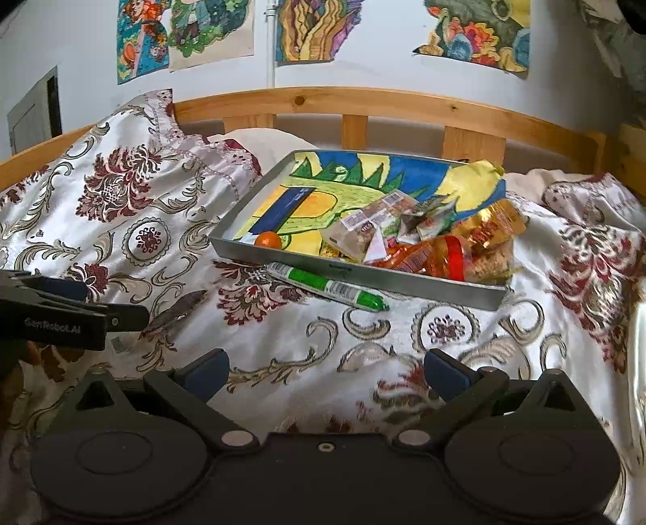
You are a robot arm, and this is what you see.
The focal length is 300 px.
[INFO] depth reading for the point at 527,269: 28.2 cm
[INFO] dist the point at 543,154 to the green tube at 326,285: 48.8 cm
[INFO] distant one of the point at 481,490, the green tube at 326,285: the green tube at 326,285
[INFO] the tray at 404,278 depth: 27.8 cm
